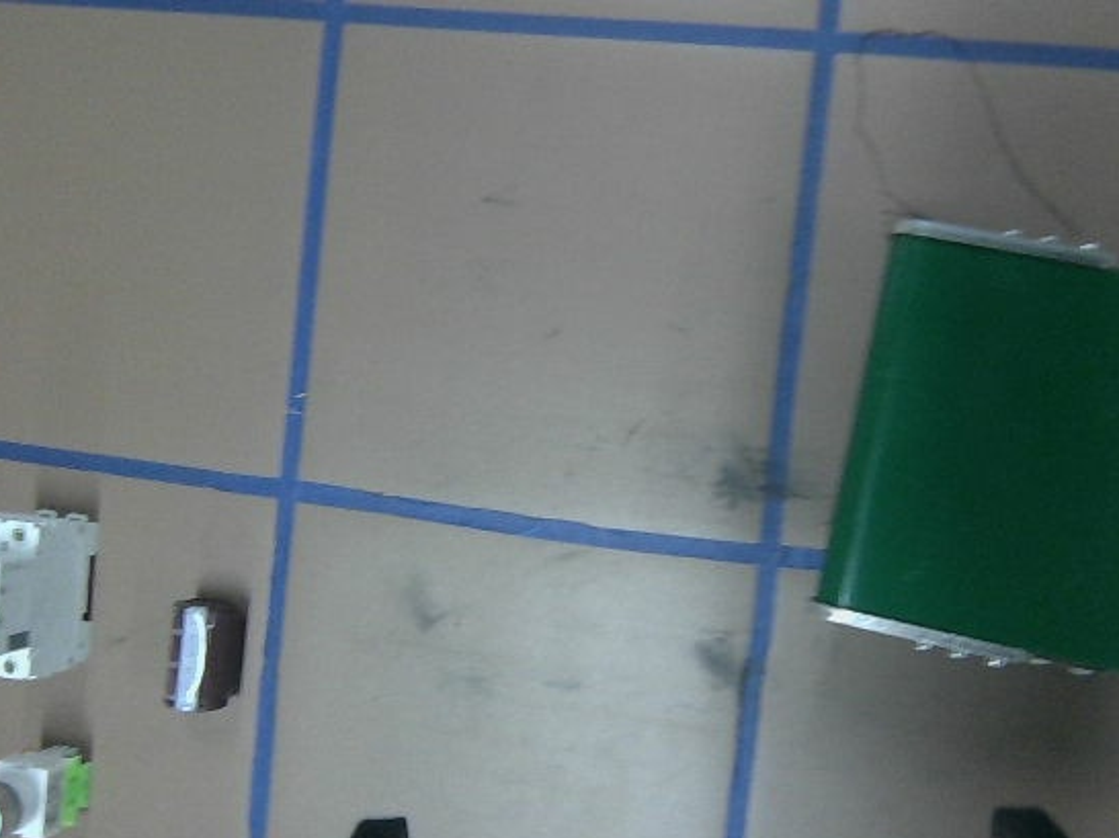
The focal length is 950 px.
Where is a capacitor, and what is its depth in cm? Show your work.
Pixel: (205, 671)
Edge pixels: (200, 711), (212, 601)
Apparent span = √((212 - 200)² + (711 - 601)²) = 111 px
True span ≈ 5.4 cm
Distance from the camera = focal length · true span / apparent span = 950 · 5.4 / 111 = 46.2 cm
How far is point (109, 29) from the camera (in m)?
0.485
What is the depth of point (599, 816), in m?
0.461
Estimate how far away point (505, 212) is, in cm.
46.0
